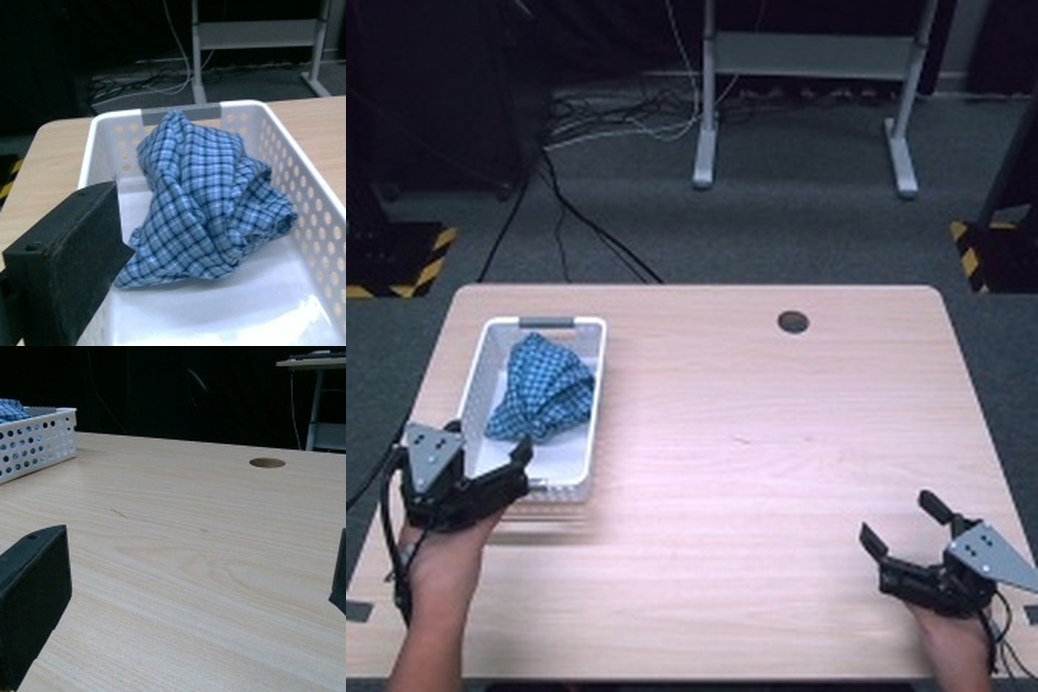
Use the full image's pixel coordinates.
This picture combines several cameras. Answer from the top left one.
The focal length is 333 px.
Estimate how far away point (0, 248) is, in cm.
28.5
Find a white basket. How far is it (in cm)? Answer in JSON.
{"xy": [342, 253], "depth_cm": 21.4}
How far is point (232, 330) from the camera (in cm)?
22.8
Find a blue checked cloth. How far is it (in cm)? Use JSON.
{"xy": [205, 203], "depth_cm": 21.5}
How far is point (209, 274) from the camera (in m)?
0.227
